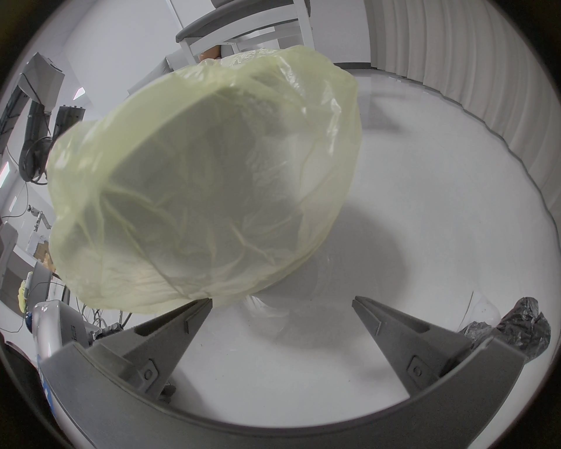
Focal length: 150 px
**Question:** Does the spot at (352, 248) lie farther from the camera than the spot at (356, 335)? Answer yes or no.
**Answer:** Yes

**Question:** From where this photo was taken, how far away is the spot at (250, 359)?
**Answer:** 18.0cm

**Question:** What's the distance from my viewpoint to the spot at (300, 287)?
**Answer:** 22.4cm

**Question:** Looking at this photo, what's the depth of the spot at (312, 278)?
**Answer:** 22.7cm

